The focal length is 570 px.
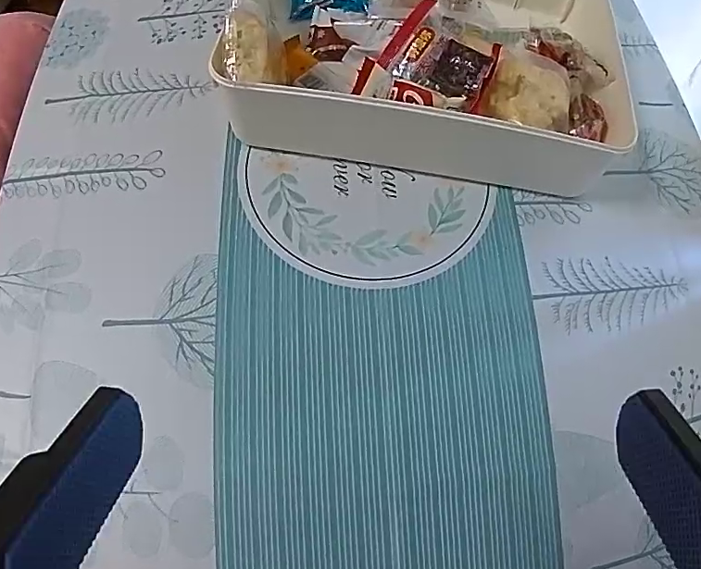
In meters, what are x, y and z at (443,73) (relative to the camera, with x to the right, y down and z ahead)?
(0.068, -0.154, 0.395)

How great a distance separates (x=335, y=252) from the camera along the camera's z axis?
0.411m

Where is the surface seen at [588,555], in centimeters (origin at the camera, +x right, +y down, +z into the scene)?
(16.0, 19.0, 33.8)

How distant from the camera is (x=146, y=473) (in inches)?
13.61

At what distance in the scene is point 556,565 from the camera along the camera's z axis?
0.335 m

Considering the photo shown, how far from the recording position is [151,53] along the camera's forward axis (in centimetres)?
47.4

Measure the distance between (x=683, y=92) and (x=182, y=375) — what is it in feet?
1.767

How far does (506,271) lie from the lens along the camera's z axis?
1.354 feet

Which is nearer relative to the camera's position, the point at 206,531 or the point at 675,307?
the point at 206,531

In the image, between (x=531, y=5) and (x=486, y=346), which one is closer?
(x=486, y=346)

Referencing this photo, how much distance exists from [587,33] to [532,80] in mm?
135

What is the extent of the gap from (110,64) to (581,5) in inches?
17.98

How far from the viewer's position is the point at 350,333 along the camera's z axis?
0.389 metres

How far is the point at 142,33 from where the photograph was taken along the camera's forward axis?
0.482 m

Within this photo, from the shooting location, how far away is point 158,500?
0.339 m

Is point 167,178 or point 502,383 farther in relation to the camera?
point 167,178

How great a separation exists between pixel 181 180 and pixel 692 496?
41.1 centimetres
